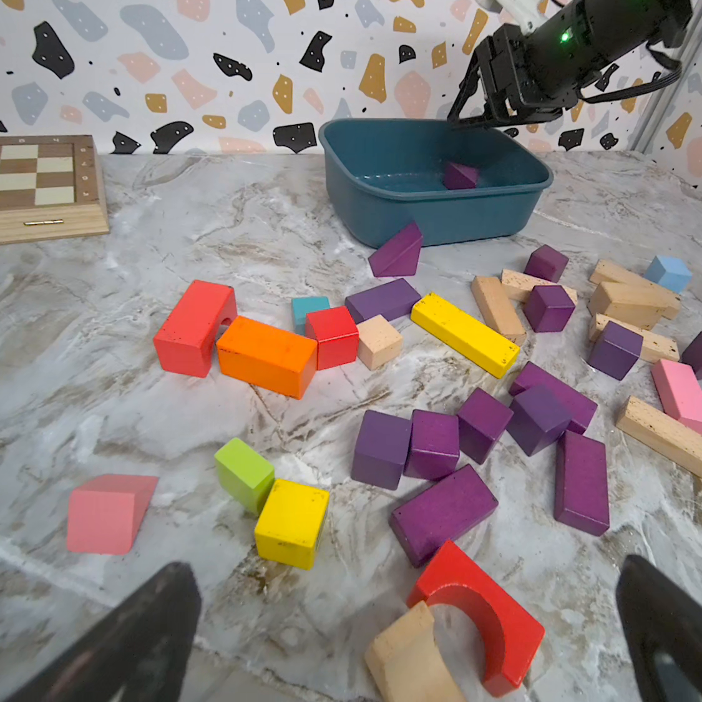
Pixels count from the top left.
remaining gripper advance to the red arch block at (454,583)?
6.5cm

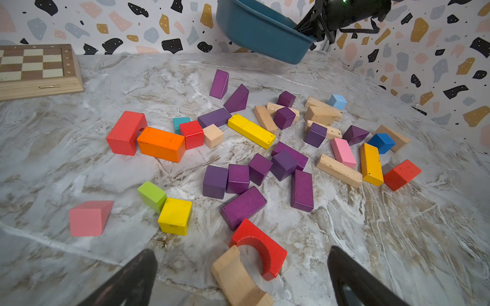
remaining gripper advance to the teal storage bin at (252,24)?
33.4cm

